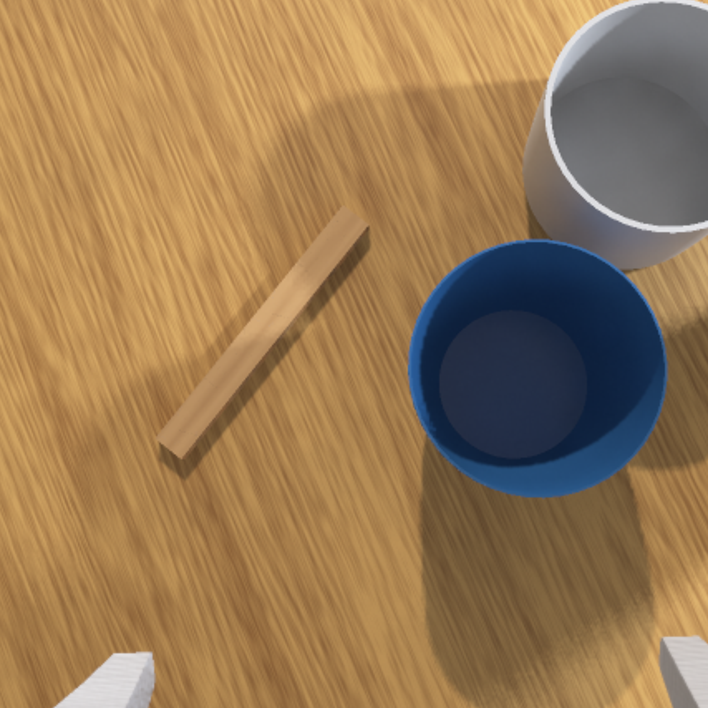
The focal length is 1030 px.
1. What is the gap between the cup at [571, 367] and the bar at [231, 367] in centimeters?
6
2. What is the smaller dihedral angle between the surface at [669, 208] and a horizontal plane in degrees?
0
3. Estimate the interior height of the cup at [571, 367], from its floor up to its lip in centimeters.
8
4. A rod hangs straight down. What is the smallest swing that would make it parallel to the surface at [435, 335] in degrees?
15
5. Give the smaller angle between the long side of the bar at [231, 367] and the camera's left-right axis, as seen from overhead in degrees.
52
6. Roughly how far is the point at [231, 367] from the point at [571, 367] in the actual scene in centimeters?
15
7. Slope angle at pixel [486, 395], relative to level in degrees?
0
